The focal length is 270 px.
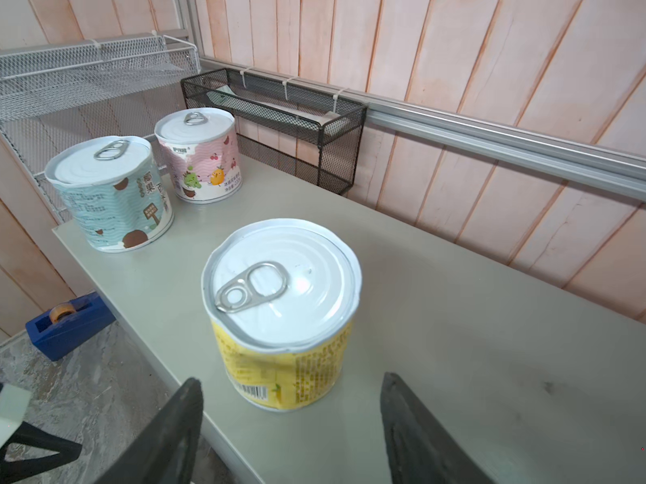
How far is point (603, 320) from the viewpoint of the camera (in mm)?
204

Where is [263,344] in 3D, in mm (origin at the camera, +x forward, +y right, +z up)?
(104, -24, -37)

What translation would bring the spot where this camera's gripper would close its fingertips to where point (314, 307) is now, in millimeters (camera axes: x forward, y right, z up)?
(19, 10, 23)

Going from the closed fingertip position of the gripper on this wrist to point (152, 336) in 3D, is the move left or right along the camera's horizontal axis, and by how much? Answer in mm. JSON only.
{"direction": "left", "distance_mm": 94}

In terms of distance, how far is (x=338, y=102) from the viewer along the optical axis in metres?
0.426

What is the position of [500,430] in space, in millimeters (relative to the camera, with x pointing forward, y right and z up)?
(150, 86, -87)

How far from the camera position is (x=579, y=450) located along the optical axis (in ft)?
0.486

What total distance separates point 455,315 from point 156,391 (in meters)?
0.499

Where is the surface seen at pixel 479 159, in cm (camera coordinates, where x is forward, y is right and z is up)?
(41.0, 21.3, 10.9)

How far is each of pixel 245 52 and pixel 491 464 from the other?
65.6 cm

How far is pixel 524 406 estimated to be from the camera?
0.159m

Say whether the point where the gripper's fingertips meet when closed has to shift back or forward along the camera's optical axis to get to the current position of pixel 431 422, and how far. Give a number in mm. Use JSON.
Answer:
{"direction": "back", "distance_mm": 19}

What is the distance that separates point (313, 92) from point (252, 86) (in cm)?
14.8

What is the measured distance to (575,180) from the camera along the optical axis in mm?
334

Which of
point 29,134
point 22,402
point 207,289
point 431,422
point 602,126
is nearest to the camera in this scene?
point 431,422

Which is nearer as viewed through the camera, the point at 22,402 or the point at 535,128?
the point at 22,402

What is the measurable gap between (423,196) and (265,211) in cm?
31.8

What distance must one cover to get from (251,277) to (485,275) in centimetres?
18.3

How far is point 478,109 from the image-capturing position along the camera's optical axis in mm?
382

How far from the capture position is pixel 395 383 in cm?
8.9

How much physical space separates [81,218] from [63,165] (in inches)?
1.71

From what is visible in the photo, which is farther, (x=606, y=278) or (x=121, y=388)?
(x=121, y=388)

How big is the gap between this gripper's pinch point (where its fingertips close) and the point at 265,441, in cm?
5.9

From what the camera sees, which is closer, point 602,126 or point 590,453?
point 590,453

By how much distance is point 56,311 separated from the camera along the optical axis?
44.8 cm

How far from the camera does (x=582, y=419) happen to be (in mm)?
158

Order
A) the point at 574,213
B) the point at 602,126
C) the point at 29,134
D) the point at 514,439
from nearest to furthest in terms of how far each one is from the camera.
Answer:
the point at 514,439 → the point at 602,126 → the point at 574,213 → the point at 29,134
